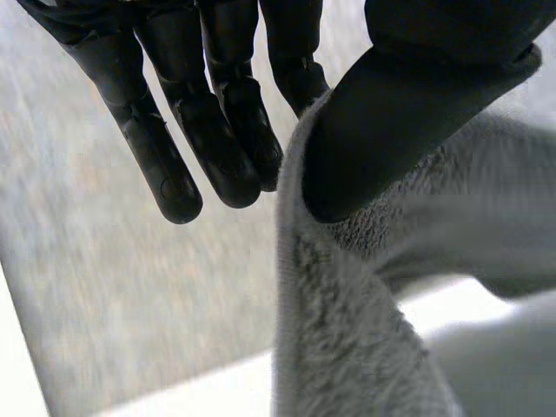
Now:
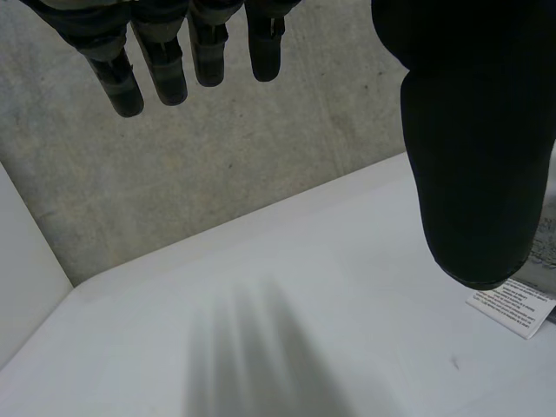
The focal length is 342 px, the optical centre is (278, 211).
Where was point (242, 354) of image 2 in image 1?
out of view
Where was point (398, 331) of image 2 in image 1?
out of view
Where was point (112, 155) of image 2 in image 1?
[123, 290]
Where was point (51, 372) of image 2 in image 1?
out of view
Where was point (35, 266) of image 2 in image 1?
out of view
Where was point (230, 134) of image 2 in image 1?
[243, 272]
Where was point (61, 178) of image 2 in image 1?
[68, 313]
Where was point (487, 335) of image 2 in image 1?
out of view
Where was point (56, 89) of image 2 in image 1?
[79, 227]
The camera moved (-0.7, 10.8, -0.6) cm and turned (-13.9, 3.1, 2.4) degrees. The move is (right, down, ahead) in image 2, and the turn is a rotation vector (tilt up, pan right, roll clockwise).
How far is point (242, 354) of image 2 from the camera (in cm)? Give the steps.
Same point in image 1: out of view, so can't triangulate
Depth by eye ≈ 27.3 cm
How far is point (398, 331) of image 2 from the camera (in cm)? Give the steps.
Same point in image 1: out of view, so can't triangulate
Depth by eye ≈ 23.7 cm
